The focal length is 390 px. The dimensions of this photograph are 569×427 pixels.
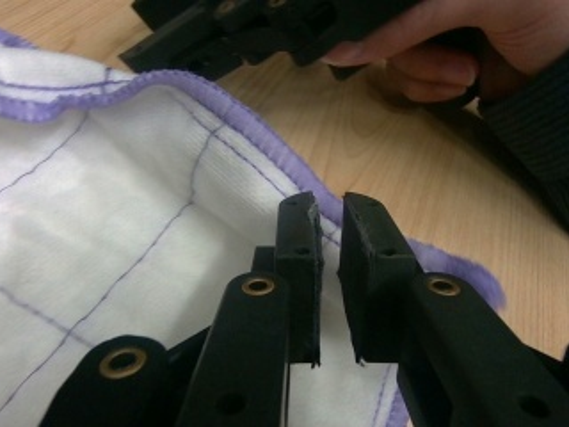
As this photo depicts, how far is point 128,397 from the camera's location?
5.1cm

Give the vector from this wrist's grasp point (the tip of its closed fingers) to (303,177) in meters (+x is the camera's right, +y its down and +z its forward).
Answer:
(-0.006, -0.019, 0.006)

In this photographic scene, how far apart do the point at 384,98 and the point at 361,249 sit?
142 mm

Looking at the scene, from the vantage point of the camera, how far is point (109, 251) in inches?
4.71

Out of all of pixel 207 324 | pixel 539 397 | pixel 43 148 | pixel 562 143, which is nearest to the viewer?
pixel 539 397

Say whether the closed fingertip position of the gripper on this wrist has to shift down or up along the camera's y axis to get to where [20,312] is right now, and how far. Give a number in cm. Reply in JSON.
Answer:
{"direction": "down", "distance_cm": 1.9}

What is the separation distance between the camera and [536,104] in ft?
0.49

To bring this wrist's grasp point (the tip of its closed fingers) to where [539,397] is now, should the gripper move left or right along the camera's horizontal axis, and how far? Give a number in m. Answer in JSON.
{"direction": "right", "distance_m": 0.019}

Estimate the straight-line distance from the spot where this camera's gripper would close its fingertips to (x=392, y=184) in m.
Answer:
0.07

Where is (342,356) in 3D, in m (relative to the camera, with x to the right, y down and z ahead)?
(0.017, 0.042, 0.112)

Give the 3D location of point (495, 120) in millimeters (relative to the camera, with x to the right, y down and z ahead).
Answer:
(93, -41, 168)

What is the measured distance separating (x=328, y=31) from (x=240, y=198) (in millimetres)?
56

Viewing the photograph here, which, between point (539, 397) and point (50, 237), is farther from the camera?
point (50, 237)

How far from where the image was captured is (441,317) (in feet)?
0.20

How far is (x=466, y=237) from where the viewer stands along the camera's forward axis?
0.531 ft

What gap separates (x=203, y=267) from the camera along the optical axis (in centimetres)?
12.3

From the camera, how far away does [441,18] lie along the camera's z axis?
0.407 feet

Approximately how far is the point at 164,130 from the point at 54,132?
0.04 metres

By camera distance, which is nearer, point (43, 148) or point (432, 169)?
point (43, 148)

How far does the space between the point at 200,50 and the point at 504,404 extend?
0.13 m

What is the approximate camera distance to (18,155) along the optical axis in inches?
5.01

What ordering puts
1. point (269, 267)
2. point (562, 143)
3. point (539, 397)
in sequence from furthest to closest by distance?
point (562, 143) → point (269, 267) → point (539, 397)

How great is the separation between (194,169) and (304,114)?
0.07 meters

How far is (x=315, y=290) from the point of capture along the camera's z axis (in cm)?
7.6

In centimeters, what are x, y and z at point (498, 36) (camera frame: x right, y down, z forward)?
(7.6, -6.3, 13.4)

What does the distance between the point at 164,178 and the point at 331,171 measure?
69 millimetres

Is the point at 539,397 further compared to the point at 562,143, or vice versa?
the point at 562,143
